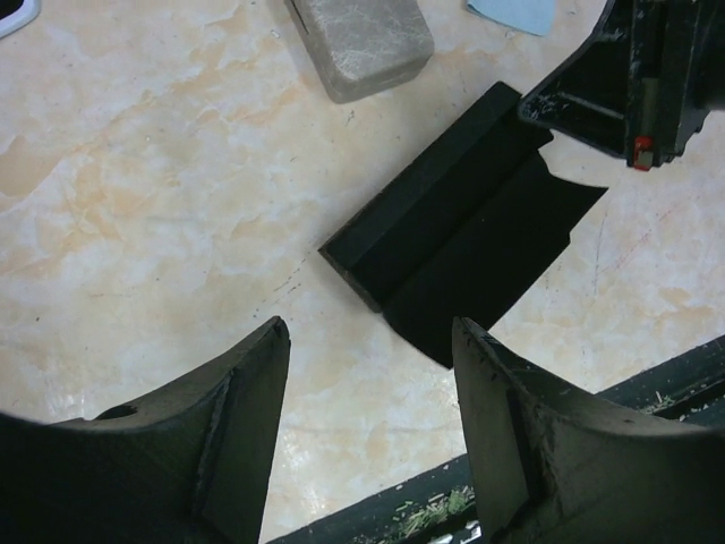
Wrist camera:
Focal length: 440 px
Forward gap along the tool axis between gripper tips and the light-blue cloth at 529,16? Roughly is fine. Reply in plain English. -> Along the tool axis, the light-blue cloth at 529,16 sits beyond the tool tip by 27 cm.
What lateral correction lines the TCP up with the light-blue cloth at 529,16? Roughly is fine. Reply in plain English. -> Centering the tool tip on the light-blue cloth at 529,16 calls for a sideways translation of 11 cm to the right.
Are you pointing at the grey case at 368,45 closely enough that the miss is under 3.8 cm? -> Yep.
Ignoring left-right and up-down, how far ahead of the fingers along the gripper's pointing direction is the grey case at 368,45? Roughly is fine. Reply in plain English. -> Counting only the direction the gripper points, the grey case at 368,45 is ahead of the jaw tips by 18 cm.
